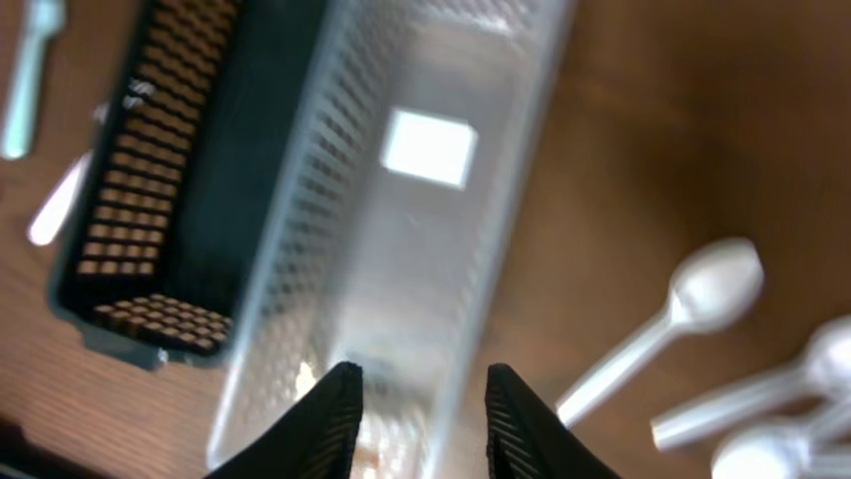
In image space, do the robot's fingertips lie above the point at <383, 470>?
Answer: Yes.
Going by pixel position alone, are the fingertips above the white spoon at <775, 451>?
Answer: Yes.
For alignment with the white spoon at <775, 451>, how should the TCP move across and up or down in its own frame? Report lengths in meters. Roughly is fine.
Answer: It's 0.23 meters to the right and 0.17 meters down.
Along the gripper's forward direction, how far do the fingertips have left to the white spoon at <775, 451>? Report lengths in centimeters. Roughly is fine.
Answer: About 13 centimeters along the axis.
